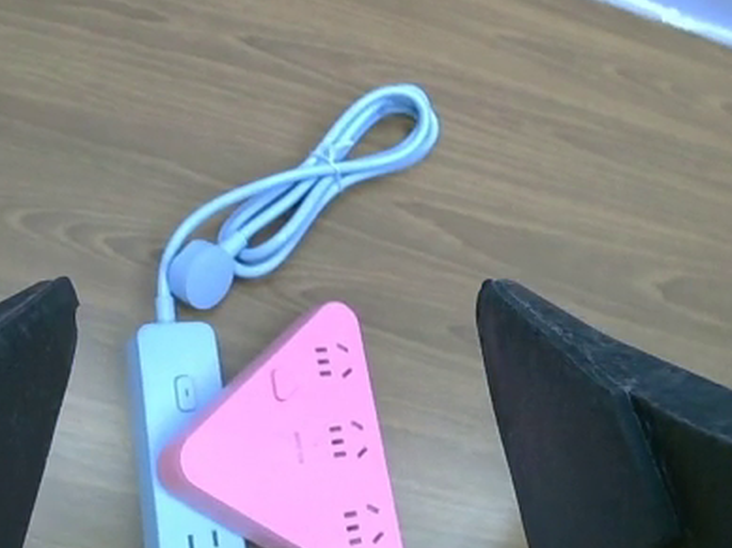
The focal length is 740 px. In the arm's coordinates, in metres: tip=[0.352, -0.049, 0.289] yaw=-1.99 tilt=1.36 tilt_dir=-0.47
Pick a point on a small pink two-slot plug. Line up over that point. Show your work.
Small pink two-slot plug: pixel (277, 462)
Spot straight below the gripper: (195, 453)
Offset right in the image ≈ 0.041 m
Offset up in the image ≈ -0.001 m
Image right, in the arm's axes = (cos(yaw), sin(yaw)) = (cos(-1.99), sin(-1.99)) = (-0.407, -0.913)
Image up, in the arm's axes = (-sin(yaw), cos(yaw)) = (0.913, -0.407)
Move = offset right × image right + offset up × image up = 0.041 × (-0.407, -0.913) + (-0.001) × (0.913, -0.407) = (-0.018, -0.037) m
Goal = tip + move = (0.352, -0.049) + (-0.018, -0.037) = (0.334, -0.086) m
Distance to move = √((-0.018)² + (-0.037)²) = 0.041 m
Already lined up (within 0.02 m)? 0.041 ≥ 0.02, so no
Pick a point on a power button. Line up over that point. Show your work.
Power button: pixel (185, 392)
Spot straight below the gripper: (195, 453)
Offset right in the image ≈ -0.005 m
Offset up in the image ≈ 0.033 m
Image right, in the arm's axes = (cos(yaw), sin(yaw)) = (cos(-1.99), sin(-1.99)) = (-0.407, -0.913)
Image up, in the arm's axes = (-sin(yaw), cos(yaw)) = (0.913, -0.407)
Move = offset right × image right + offset up × image up = -0.005 × (-0.407, -0.913) + 0.033 × (0.913, -0.407) = (0.032, -0.009) m
Goal = tip + move = (0.352, -0.049) + (0.032, -0.009) = (0.384, -0.058) m
Distance to move = √(0.032² + (-0.009)²) = 0.033 m
Already lined up (within 0.02 m)? 0.033 ≥ 0.02, so no
